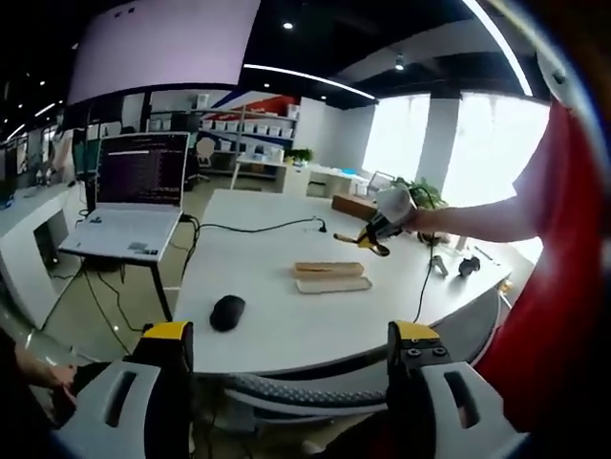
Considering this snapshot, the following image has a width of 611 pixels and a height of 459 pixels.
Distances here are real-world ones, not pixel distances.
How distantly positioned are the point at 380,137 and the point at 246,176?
11.261ft

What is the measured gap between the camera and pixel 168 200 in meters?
0.524

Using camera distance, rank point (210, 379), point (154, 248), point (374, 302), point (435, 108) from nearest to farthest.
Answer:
point (210, 379) → point (154, 248) → point (374, 302) → point (435, 108)

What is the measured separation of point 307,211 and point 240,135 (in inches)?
185.55

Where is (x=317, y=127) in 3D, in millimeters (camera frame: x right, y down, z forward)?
(532, -2968, 5222)

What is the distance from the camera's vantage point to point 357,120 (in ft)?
15.187

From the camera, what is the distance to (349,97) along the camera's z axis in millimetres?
4670

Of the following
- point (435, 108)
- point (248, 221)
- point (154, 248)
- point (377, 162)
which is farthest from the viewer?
point (377, 162)

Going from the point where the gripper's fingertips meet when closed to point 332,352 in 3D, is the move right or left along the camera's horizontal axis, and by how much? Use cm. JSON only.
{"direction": "right", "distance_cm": 7.3}

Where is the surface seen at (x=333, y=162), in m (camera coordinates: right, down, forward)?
(1.029, -2.054, 5.669)

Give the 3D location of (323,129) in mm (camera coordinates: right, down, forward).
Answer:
(701, -2936, 5270)

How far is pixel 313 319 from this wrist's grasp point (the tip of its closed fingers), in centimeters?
35.8

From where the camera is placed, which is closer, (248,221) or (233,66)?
(233,66)

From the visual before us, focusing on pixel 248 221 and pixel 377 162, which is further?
pixel 377 162

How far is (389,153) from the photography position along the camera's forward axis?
3520 mm

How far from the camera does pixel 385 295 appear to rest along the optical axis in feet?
1.851

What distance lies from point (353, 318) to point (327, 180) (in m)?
4.204

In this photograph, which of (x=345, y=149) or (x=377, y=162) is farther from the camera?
(x=345, y=149)

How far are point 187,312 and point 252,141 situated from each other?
5420 millimetres

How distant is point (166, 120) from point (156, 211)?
6208mm

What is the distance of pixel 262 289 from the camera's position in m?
0.510

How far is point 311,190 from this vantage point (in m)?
4.718

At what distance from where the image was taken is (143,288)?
1.319 metres

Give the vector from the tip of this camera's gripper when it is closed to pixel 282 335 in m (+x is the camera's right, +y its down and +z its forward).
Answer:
(-0.033, 0.168, 0.263)

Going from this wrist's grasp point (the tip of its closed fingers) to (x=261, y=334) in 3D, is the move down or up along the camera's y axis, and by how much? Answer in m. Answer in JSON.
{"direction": "down", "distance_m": 0.163}

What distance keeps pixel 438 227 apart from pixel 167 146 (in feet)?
2.449

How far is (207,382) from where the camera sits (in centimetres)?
26.2
